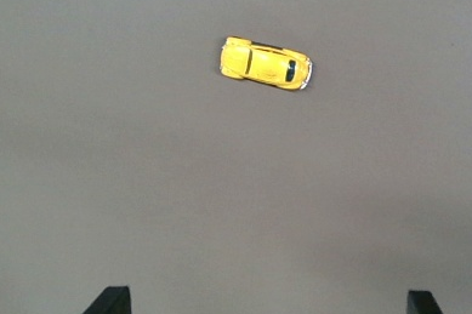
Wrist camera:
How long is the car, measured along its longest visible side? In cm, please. 10.9cm.
